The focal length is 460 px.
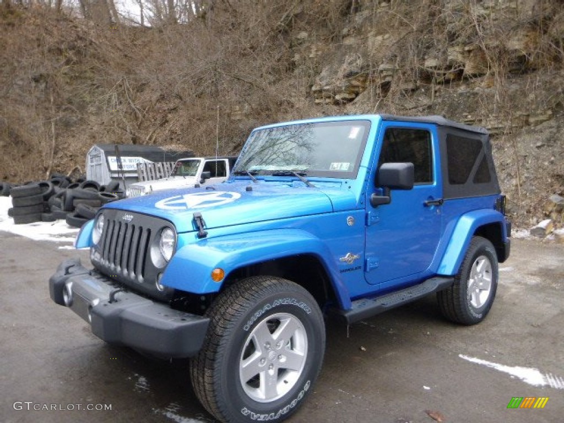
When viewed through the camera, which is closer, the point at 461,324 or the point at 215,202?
the point at 215,202

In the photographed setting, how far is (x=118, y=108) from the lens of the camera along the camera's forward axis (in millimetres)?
23047

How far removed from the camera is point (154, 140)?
21.8m

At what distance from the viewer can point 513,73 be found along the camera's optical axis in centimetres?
1134

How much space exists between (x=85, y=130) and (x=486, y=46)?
1987cm

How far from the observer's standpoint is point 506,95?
10.9 meters

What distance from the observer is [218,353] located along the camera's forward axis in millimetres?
2414

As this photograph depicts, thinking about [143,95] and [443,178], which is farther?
[143,95]

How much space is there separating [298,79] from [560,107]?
9.02 metres

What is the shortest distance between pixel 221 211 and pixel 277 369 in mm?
1003

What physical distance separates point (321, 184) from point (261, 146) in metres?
1.03

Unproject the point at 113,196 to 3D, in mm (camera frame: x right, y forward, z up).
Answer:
(-4334, 11734, 390)

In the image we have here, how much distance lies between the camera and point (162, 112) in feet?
70.8

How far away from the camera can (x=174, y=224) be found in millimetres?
2631

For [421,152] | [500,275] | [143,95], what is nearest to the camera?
[421,152]

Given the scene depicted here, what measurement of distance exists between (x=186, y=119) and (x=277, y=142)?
1579cm

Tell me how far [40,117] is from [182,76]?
10634 mm

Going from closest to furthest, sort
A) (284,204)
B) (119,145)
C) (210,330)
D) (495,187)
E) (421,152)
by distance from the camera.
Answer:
(210,330) < (284,204) < (421,152) < (495,187) < (119,145)

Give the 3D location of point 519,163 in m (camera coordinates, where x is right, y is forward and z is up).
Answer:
(5.48, 10.50, 1.11)

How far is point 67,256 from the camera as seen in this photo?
285 inches

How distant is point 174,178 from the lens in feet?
39.9

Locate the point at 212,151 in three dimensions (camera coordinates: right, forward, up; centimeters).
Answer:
(-279, 1825, 239)
